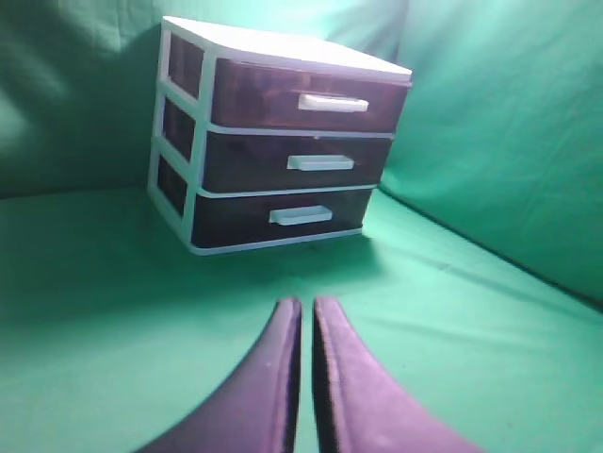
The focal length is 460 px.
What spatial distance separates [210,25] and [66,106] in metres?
0.257

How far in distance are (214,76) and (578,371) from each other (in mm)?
602

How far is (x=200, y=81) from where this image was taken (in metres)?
0.609

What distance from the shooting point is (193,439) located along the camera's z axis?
6.2 cm

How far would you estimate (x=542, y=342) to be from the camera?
655mm

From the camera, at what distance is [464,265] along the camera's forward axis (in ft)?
2.680

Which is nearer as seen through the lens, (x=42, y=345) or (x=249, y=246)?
(x=42, y=345)

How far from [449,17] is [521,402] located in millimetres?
698

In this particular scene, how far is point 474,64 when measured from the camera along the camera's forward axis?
2.862 ft

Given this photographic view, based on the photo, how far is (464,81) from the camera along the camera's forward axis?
35.14 inches

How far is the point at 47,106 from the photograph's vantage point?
69.4 centimetres

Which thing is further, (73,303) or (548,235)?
(548,235)

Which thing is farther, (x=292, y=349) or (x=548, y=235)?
(x=548, y=235)

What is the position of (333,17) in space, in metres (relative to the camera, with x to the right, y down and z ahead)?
(0.061, -0.370, 0.892)

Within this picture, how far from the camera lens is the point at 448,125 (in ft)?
3.041

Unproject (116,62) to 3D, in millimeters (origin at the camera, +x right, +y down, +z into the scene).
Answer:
(-286, -229, 722)

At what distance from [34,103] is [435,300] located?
0.658 m

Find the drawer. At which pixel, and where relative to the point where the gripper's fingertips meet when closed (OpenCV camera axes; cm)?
[301,96], offset (-0.1, -18.9, 51.9)
